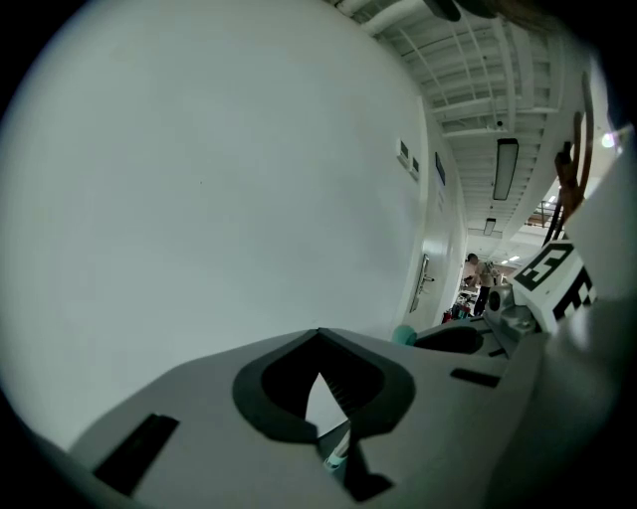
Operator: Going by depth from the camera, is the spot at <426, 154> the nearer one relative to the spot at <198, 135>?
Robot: No
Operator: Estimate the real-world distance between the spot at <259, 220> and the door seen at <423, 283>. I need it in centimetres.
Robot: Roughly 88.6 cm
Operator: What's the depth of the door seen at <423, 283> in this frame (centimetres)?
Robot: Roughly 74.2 cm
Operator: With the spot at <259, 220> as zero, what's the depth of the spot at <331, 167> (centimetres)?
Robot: Roughly 6.3 cm
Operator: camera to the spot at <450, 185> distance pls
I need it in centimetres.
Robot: Roughly 101.9 cm
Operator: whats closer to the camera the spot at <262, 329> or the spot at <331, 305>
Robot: The spot at <262, 329>
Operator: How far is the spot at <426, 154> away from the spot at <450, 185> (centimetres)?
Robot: Roughly 81.8 cm
